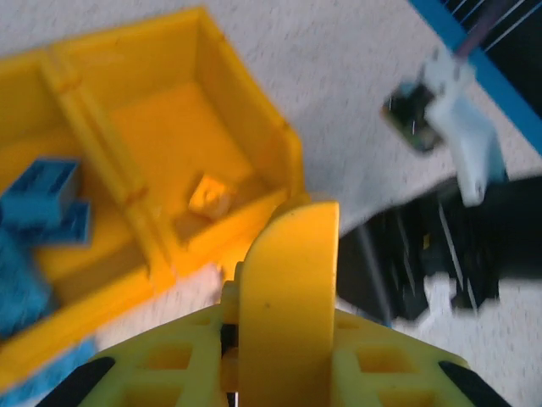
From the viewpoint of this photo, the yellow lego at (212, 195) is 28 centimeters away.
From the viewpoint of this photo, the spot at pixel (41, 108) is 25 centimeters away.
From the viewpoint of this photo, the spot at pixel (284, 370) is 7 centimeters away.
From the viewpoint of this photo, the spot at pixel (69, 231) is 23 centimeters away.
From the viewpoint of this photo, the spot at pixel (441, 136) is 18 centimeters away.
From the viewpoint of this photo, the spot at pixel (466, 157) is 17 centimeters away.
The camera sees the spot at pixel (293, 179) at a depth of 26 centimeters.
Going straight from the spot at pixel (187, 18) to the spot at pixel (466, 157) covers 22 centimeters.
